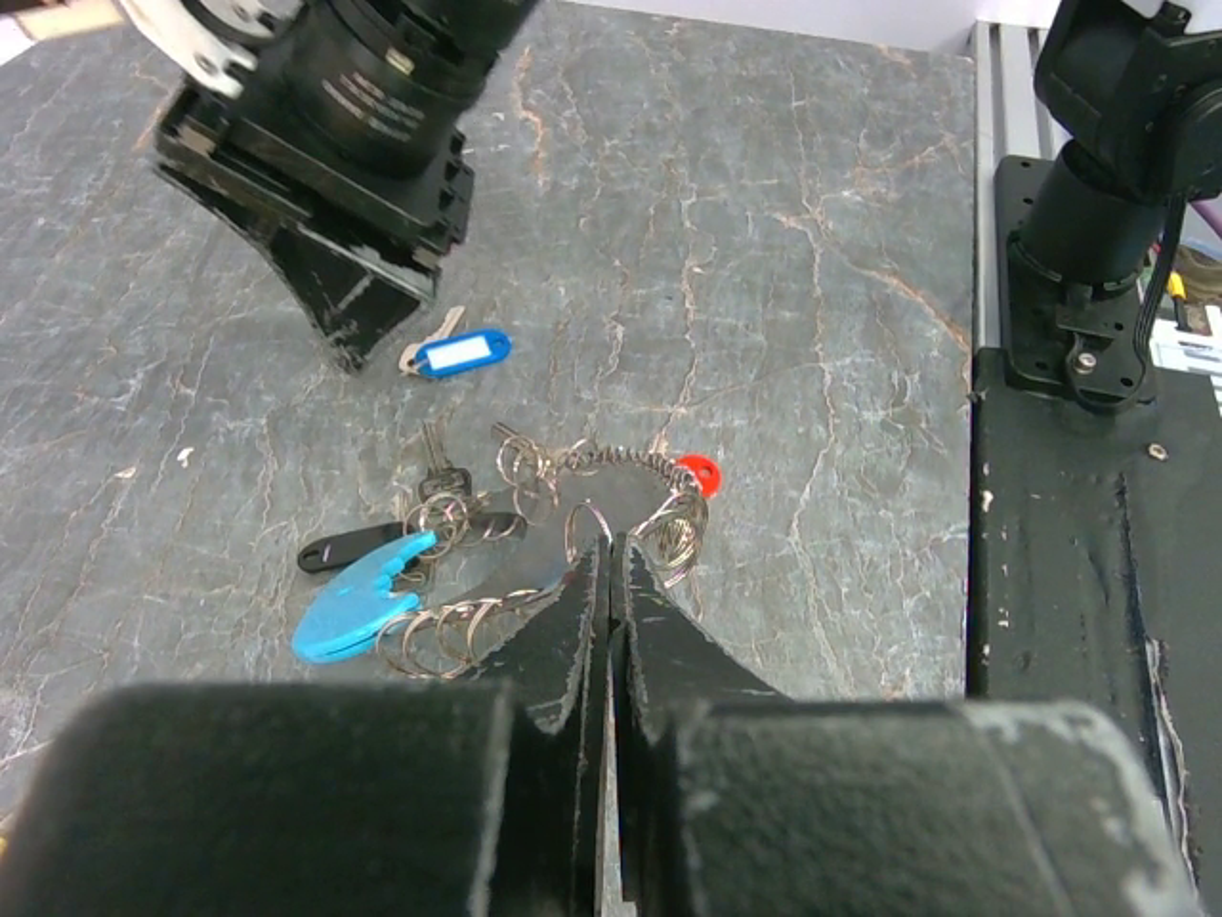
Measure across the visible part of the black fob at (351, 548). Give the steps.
Physical size: about 4.5 cm
Opposite edges: (296, 562), (403, 536)
Size in the image = sqrt((403 - 296)^2 + (562 - 536)^2) = 110 px
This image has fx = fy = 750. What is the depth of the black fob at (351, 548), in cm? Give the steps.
Depth = focal length * physical size / size in the image = 750 * 4.5 / 110 = 30.7 cm
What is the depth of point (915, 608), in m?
0.30
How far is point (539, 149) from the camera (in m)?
0.49
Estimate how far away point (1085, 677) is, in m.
0.28
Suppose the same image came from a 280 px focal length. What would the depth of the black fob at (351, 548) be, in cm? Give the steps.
Depth = focal length * physical size / size in the image = 280 * 4.5 / 110 = 11.5 cm
